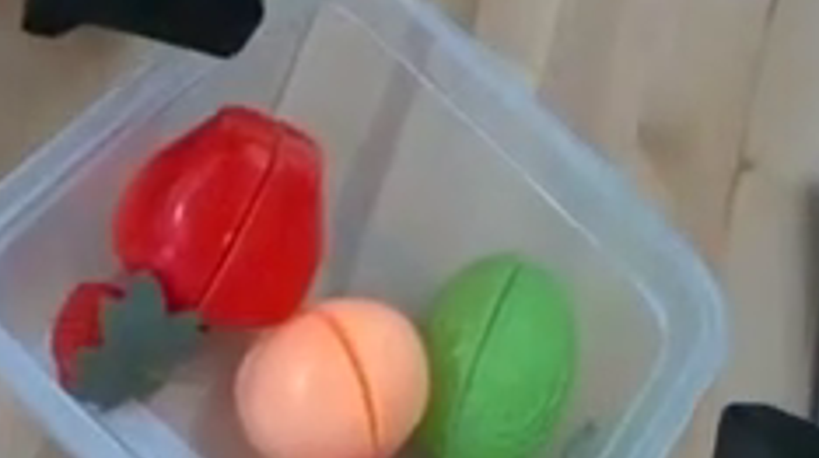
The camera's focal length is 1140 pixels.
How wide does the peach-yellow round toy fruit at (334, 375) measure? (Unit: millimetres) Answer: About 52 mm.
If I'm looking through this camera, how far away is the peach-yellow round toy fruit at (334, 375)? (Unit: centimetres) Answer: The peach-yellow round toy fruit at (334, 375) sits about 29.1 cm away.
